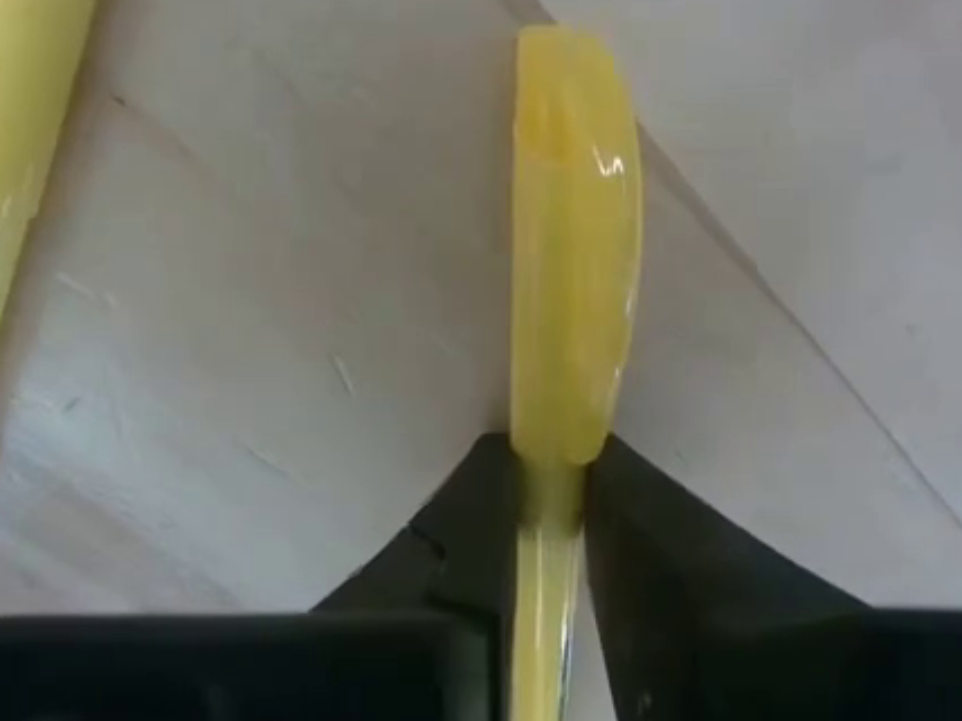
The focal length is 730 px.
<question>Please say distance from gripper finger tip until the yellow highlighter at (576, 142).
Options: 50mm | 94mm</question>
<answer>50mm</answer>
